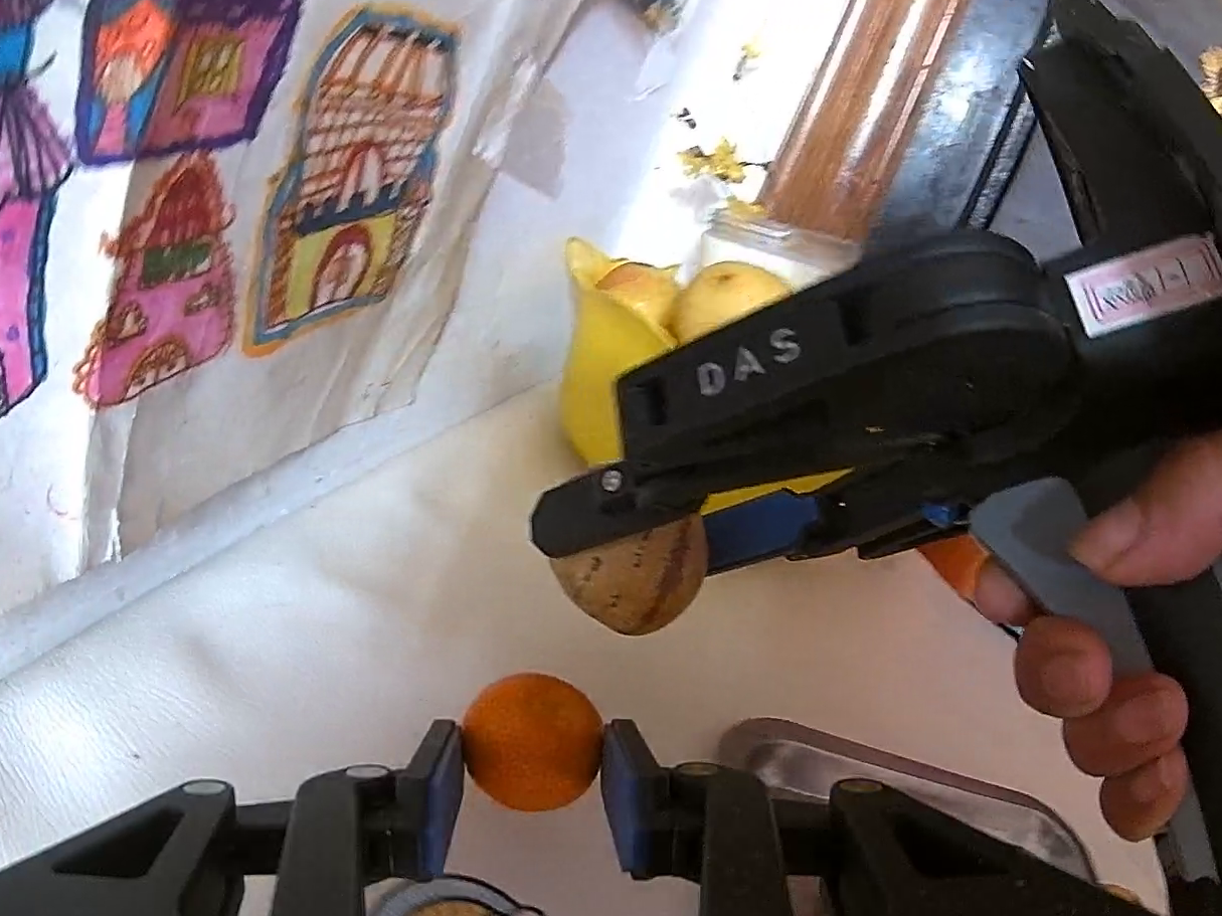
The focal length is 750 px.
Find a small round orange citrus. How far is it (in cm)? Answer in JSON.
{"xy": [532, 743], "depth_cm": 14.3}
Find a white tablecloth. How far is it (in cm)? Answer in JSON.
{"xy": [143, 668], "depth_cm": 19.5}
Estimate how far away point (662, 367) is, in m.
0.138
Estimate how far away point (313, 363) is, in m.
0.230
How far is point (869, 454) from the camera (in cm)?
13.9
